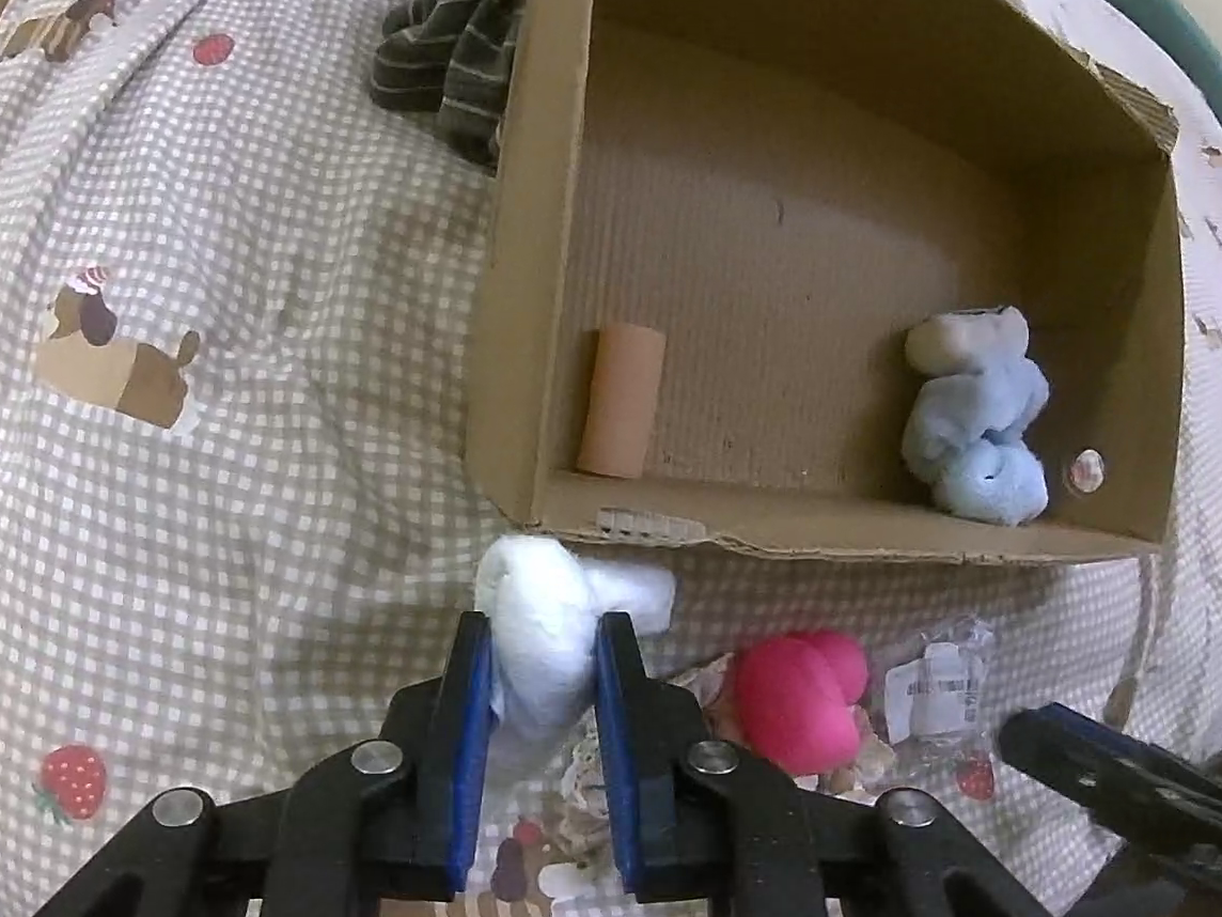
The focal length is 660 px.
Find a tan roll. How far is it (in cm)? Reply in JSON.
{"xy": [622, 400], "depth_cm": 21.4}
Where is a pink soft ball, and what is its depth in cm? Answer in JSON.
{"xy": [796, 694], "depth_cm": 17.6}
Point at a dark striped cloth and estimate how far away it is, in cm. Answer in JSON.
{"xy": [459, 20], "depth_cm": 21.8}
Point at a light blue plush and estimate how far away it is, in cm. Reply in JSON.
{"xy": [977, 416], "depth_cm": 21.4}
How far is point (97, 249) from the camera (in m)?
0.20
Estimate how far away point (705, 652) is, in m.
0.20
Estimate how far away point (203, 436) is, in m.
0.18
